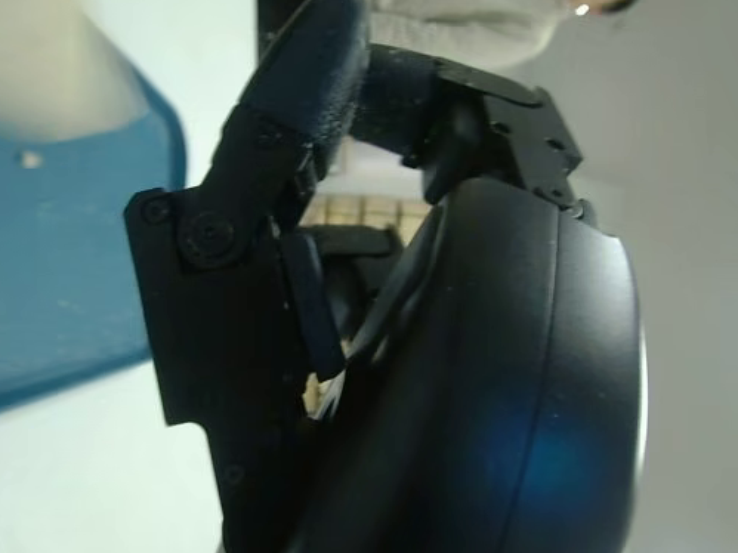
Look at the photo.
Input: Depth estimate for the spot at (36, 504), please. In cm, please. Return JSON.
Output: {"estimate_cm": 20.6}
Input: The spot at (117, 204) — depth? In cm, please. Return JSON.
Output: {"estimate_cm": 25.5}
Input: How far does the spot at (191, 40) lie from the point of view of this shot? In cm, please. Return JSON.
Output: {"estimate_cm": 35.2}
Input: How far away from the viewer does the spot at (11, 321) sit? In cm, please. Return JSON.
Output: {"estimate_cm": 18.1}
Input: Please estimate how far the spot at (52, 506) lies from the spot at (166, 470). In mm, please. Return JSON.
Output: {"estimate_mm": 142}
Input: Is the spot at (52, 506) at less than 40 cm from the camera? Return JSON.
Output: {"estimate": true}
